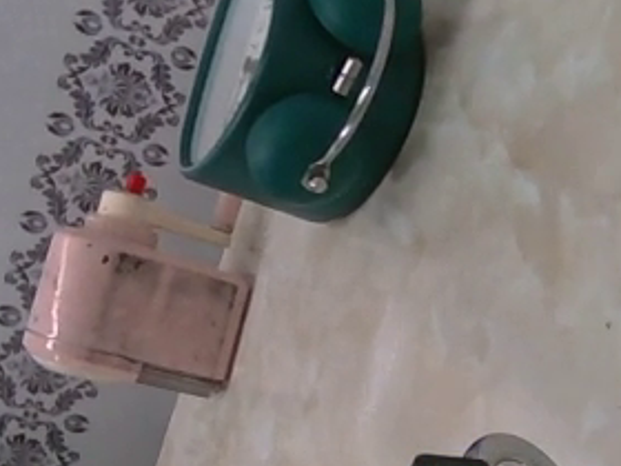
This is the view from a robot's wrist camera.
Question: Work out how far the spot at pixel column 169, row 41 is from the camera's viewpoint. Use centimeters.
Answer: ~54.0 centimeters.

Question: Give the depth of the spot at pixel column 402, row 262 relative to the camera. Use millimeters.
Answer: ~264 millimeters.

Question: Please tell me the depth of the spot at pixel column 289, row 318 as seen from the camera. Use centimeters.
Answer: ~35.2 centimeters.

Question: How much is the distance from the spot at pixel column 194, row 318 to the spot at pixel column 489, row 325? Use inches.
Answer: ~8.6 inches.

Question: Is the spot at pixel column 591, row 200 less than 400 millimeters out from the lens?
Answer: Yes.

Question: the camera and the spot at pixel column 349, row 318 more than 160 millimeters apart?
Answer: Yes.

